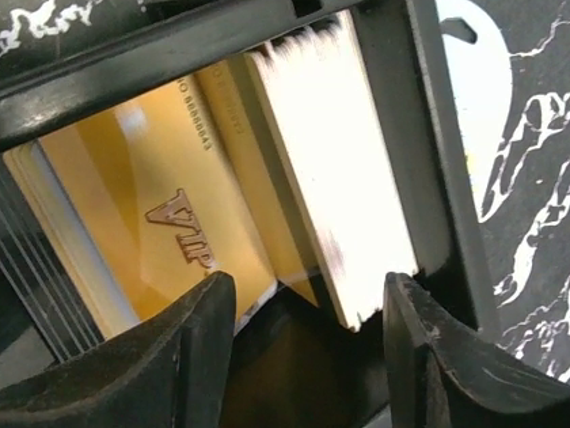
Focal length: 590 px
[request] Depth of pixel column 76, row 200 from the viewer?
A) 35.8 cm
B) 23.9 cm
C) 15.9 cm
D) 53.7 cm
[reply] C)
[request] Depth of pixel column 107, row 124 from the viewer?
A) 8.6 cm
B) 16.0 cm
[reply] B)
[request] Depth of pixel column 368, row 203 from the viewer?
A) 69.1 cm
B) 42.7 cm
C) 16.3 cm
D) 26.4 cm
[reply] C)
[request] Depth of pixel column 162, row 351 from the viewer?
A) 2.2 cm
B) 9.3 cm
C) 4.6 cm
D) 18.8 cm
[reply] B)
[request] Depth of pixel column 550, row 204 from the viewer?
A) 30.0 cm
B) 17.0 cm
[reply] A)
